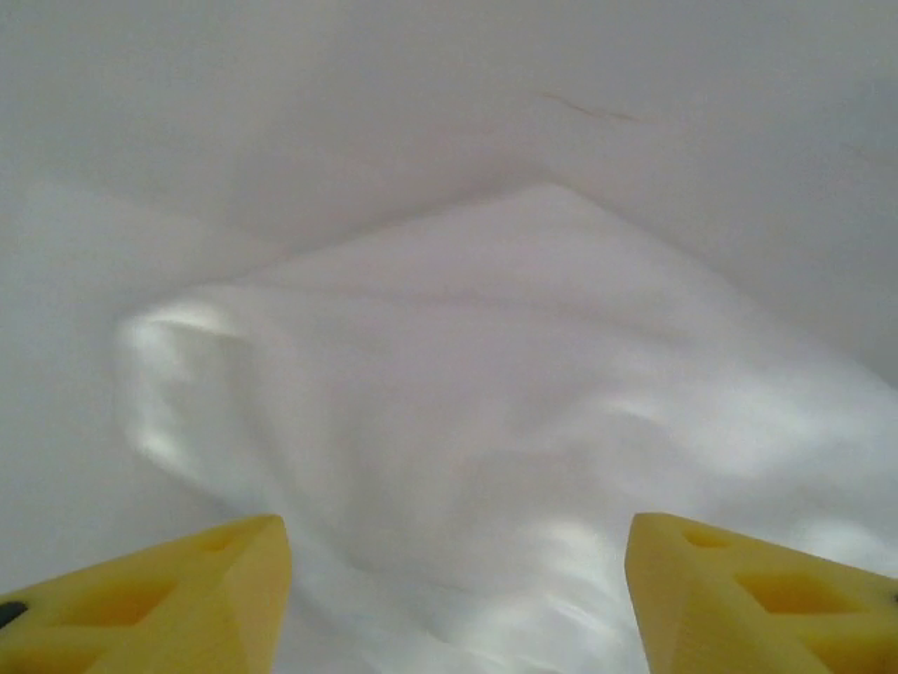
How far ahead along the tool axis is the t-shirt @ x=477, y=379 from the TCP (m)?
About 0.144 metres, forward only.
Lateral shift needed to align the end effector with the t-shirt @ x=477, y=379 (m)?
Close to 0.010 metres to the right.
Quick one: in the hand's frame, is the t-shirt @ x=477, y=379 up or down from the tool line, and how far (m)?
The gripper should go 0.052 metres down.
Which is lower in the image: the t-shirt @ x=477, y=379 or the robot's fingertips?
The robot's fingertips are lower in the image.
